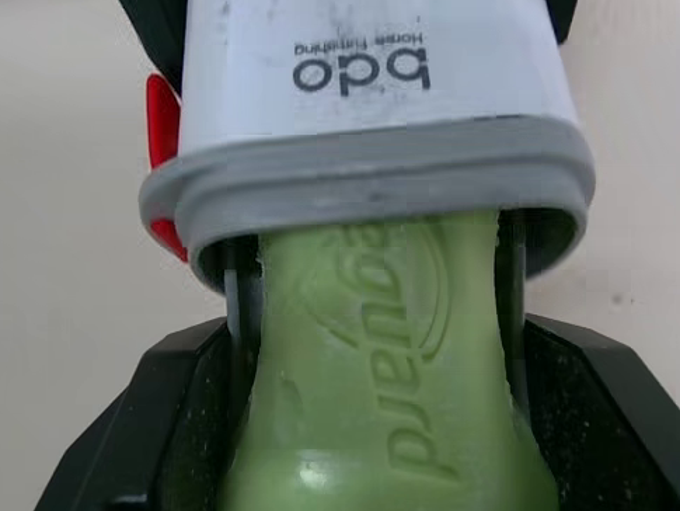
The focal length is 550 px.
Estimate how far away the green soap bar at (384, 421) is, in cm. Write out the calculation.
Real size ≈ 3.8 cm
Edges: (242, 435), (515, 410)
Size in pixels = √((515 - 242)² + (435 - 410)²) = 274 px
Depth = focal length · real size / size in pixels = 550 · 3.8 / 274 = 7.6 cm
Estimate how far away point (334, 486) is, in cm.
7.1
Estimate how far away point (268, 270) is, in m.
0.08
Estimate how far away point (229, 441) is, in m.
0.08
